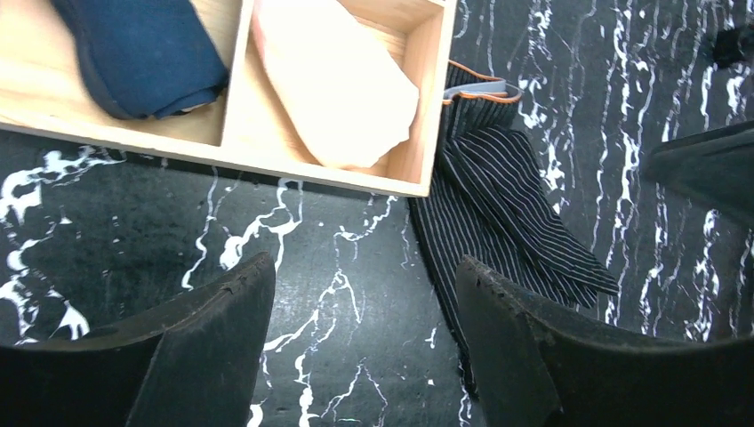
Which of the wooden tray at (48, 101) and the cloth at (150, 64) has the smaller distance to the fingertips? Format: JSON Answer: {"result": "cloth"}
